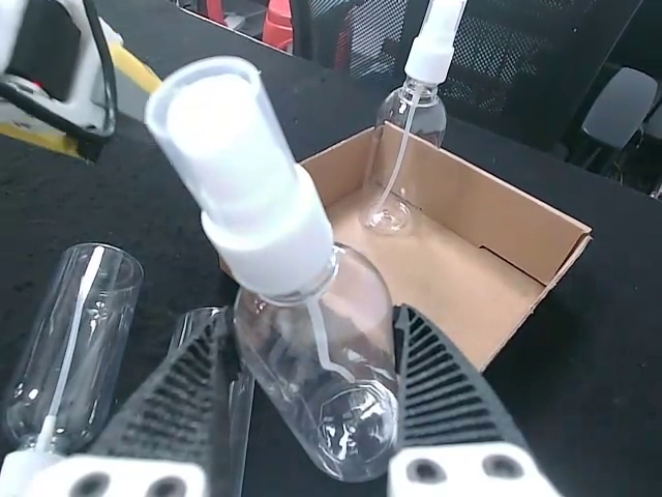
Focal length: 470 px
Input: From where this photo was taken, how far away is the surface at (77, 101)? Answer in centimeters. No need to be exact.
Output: I'd say 16 centimeters.
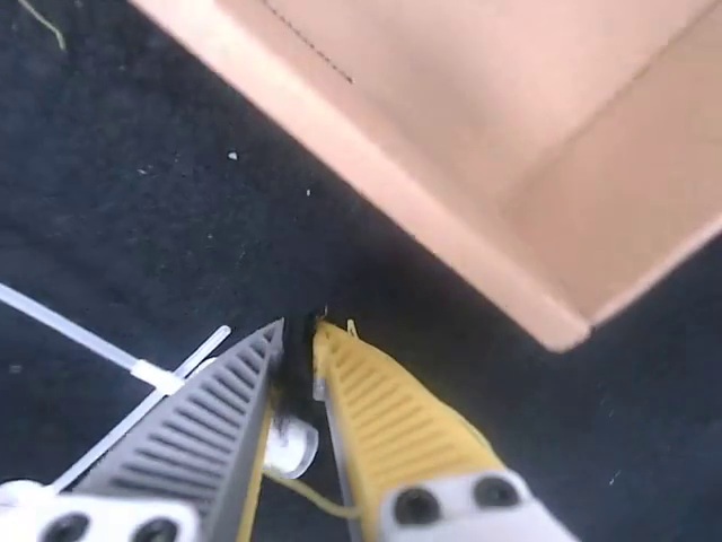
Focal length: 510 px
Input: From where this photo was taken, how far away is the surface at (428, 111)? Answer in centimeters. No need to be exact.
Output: I'd say 12 centimeters.
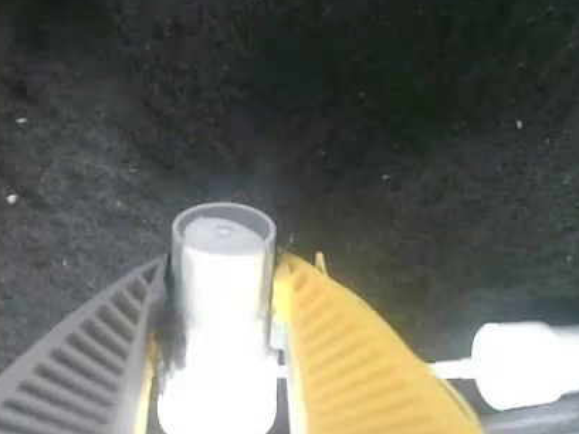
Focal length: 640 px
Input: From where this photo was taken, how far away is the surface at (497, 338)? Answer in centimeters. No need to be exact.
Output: I'd say 19 centimeters.
